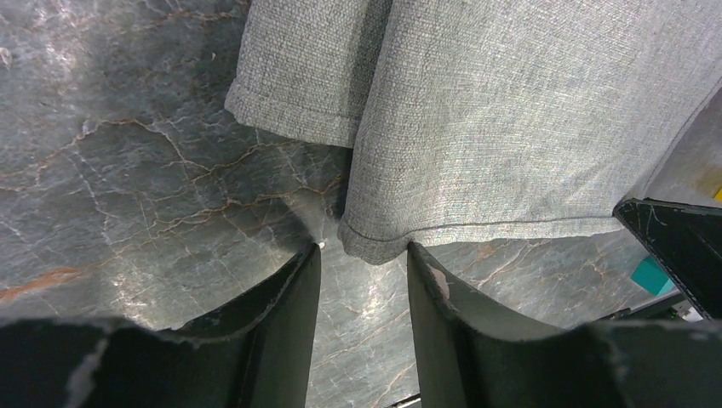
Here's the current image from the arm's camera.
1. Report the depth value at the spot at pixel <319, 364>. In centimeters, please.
Approximately 19.8 cm.
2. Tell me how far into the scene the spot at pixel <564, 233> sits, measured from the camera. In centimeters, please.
Approximately 22.2 cm.
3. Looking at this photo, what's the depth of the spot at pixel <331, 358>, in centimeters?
Approximately 20.0 cm.
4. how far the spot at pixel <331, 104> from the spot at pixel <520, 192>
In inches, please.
Approximately 4.5 in.
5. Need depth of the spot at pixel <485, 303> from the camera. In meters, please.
Approximately 0.087 m.
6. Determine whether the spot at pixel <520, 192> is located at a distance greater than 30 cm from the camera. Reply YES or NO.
NO.
